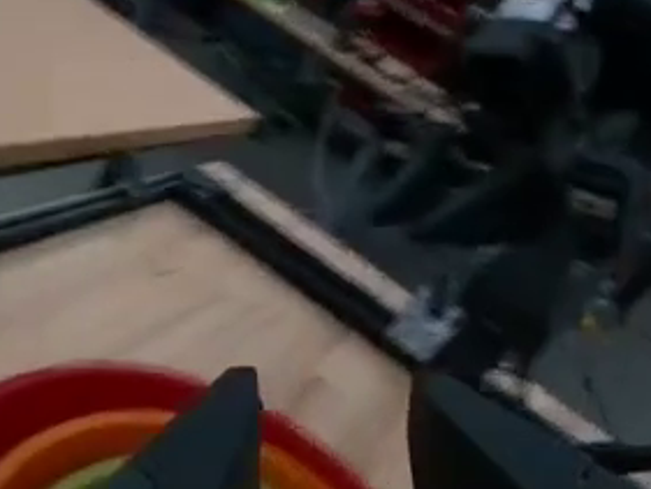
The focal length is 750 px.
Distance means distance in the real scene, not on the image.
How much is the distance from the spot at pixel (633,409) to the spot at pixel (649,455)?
Around 283.8 centimetres.
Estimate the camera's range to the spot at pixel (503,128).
Around 46.1 centimetres.
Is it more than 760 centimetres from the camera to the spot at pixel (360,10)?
No.
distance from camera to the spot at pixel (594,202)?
Around 43.6 centimetres.
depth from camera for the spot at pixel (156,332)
Around 58.9 centimetres.
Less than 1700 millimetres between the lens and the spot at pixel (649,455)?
Yes.
